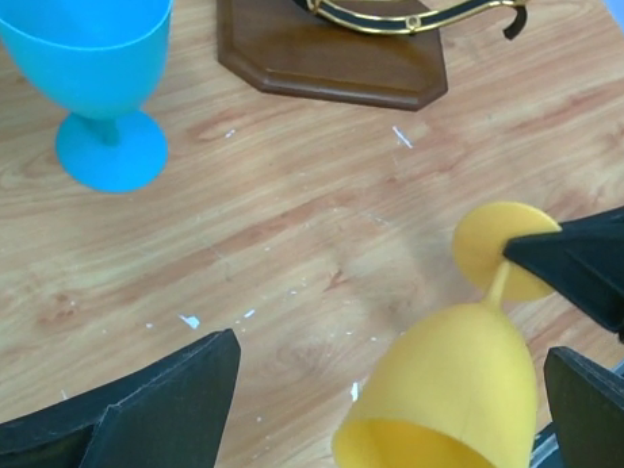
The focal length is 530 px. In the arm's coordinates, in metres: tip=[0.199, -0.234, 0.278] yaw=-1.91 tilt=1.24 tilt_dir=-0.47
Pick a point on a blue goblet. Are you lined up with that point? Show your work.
Blue goblet: pixel (81, 23)
Spot straight below the gripper: (262, 424)
Gap right in the picture ≈ -0.142 m
Gap up in the picture ≈ 0.208 m
Picture right, in the arm's axes = (cos(yaw), sin(yaw)) = (cos(-1.91), sin(-1.91)) = (-0.333, -0.943)
Picture up, in the arm's axes = (-sin(yaw), cos(yaw)) = (0.943, -0.333)
Move = gap right × picture right + gap up × picture up = -0.142 × (-0.333, -0.943) + 0.208 × (0.943, -0.333) = (0.243, 0.065) m
New position = tip + move = (0.199, -0.234) + (0.243, 0.065) = (0.442, -0.169) m
Length of the move = √(0.243² + 0.065²) = 0.252 m
Lined up (within 0.02 m)? 0.252 ≥ 0.02, so no
